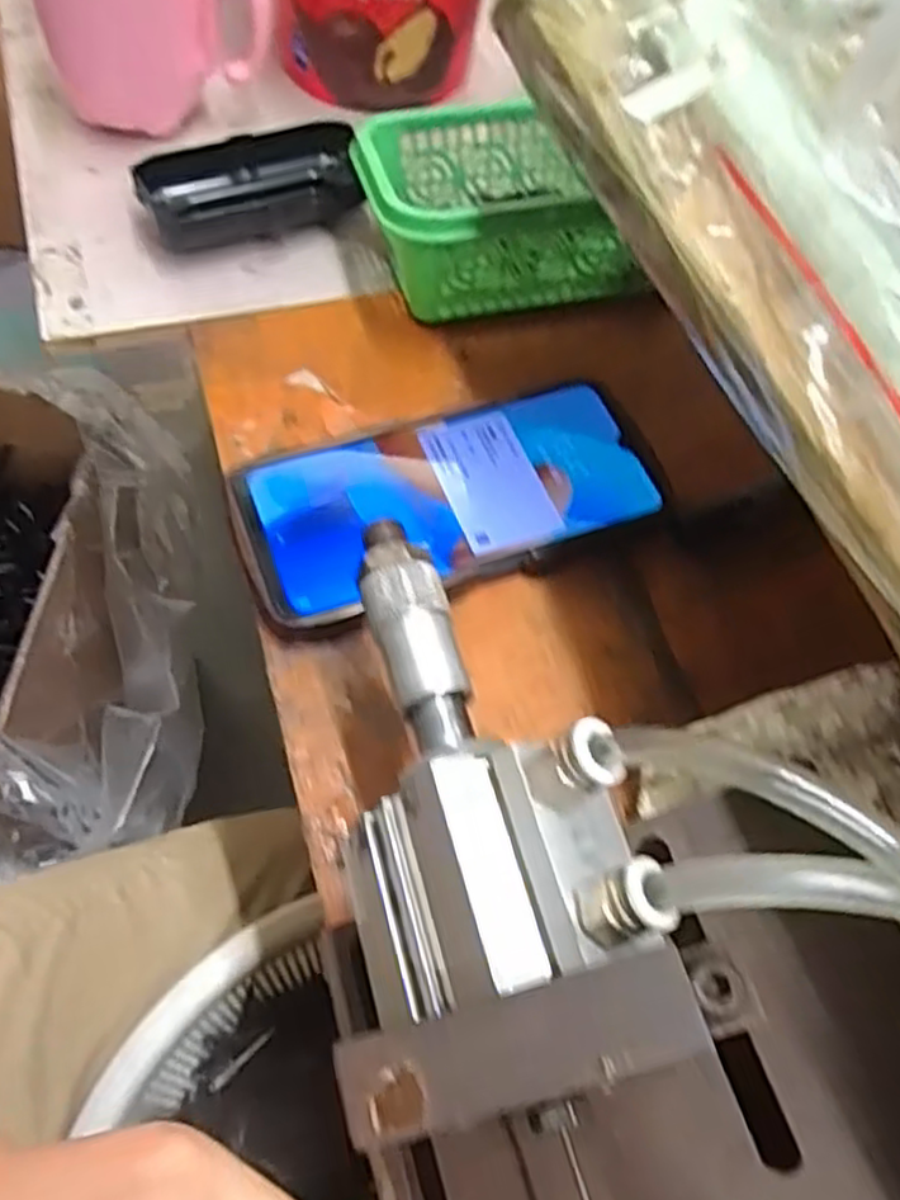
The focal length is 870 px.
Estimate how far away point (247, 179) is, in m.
0.41
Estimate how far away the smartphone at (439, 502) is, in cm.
34.0
